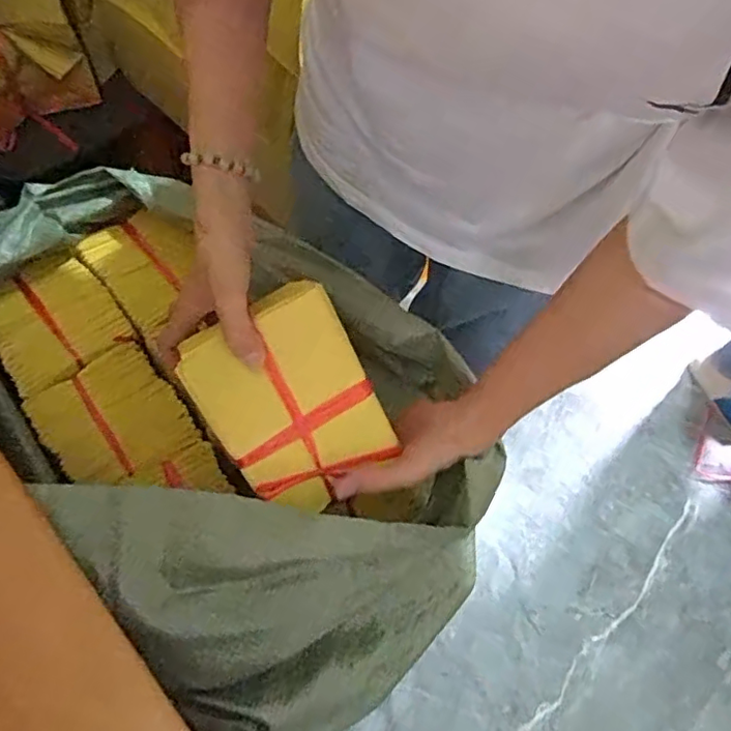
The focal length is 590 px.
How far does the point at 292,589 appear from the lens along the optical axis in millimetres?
435

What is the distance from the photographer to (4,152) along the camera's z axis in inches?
37.68

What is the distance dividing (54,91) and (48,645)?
89.0 cm

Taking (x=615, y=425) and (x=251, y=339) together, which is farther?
(x=615, y=425)

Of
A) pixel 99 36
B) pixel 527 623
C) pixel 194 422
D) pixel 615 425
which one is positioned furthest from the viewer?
pixel 615 425

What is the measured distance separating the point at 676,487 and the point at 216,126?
1213 mm

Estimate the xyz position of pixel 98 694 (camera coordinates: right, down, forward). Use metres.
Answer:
(-0.161, 0.198, 0.358)

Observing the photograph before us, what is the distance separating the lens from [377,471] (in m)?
0.472

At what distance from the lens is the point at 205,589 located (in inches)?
16.59

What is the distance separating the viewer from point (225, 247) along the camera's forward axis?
0.436 meters

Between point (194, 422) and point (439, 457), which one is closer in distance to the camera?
point (439, 457)

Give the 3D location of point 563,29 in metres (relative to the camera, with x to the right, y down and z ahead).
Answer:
(0.086, -0.145, 0.256)

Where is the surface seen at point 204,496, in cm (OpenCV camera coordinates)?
(-11.7, 9.6, 43.2)

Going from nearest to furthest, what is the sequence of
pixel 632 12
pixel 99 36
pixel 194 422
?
pixel 632 12 < pixel 194 422 < pixel 99 36

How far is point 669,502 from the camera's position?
123.9 cm

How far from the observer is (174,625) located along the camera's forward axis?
1.345 ft

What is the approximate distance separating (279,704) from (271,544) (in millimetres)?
123

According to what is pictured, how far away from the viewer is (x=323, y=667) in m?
0.466

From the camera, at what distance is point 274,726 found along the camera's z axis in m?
0.444

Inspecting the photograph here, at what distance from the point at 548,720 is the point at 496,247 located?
0.884 meters

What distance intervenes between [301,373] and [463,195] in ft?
0.727

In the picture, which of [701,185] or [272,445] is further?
[272,445]

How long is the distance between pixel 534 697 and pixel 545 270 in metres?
0.832
